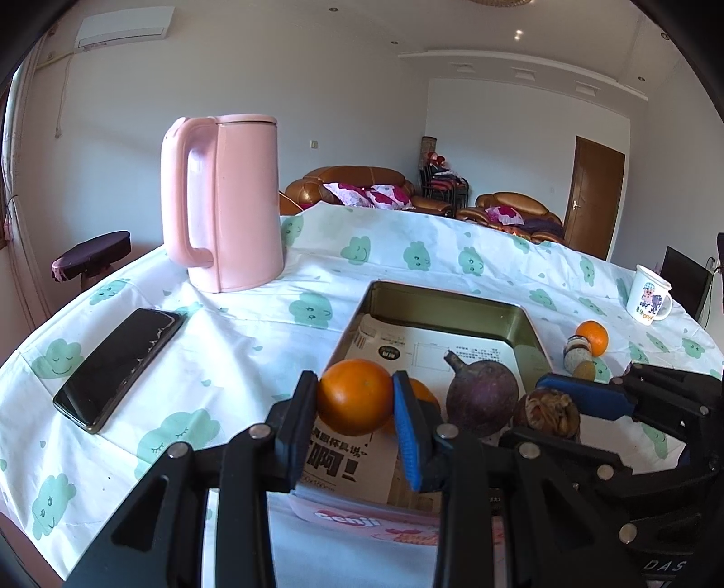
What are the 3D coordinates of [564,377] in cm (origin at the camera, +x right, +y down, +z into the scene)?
(10.8, 3.5, 10.8)

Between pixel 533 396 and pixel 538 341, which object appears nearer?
pixel 533 396

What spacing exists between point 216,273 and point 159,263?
0.375ft

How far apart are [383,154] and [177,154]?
12.769ft

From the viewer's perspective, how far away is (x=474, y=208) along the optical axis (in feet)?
11.027

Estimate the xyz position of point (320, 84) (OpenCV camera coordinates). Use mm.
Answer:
(-363, -2436, 2251)

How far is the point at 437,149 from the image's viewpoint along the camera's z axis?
404.1cm

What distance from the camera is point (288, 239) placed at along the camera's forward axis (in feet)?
1.400

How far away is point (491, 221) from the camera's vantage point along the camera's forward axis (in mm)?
3074

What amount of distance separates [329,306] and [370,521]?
22.1cm

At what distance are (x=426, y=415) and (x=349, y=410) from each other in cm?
3.0

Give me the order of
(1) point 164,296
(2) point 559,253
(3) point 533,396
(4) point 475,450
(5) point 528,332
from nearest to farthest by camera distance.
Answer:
(4) point 475,450, (3) point 533,396, (5) point 528,332, (1) point 164,296, (2) point 559,253

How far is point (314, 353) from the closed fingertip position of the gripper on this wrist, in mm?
99

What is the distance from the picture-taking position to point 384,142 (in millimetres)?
3372

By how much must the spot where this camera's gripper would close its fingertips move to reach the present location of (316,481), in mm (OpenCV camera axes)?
(-20, 55, -7)

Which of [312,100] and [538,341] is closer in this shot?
[538,341]

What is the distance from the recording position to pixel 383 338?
0.249m

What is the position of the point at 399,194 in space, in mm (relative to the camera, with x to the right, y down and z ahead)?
(535, -1358, 3048)

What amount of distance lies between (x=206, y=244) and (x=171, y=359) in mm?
144

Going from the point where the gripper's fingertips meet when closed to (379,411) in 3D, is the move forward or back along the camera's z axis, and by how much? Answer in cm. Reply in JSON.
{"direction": "back", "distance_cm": 2.6}

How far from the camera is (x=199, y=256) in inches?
10.41

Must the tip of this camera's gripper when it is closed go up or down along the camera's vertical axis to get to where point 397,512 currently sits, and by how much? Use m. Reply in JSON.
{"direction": "down", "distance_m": 0.039}

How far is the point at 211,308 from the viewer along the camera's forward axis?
0.272 meters

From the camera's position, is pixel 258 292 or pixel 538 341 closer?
pixel 538 341

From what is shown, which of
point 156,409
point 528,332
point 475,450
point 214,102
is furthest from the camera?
point 214,102

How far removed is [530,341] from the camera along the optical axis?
7.68 inches

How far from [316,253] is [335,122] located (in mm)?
3025
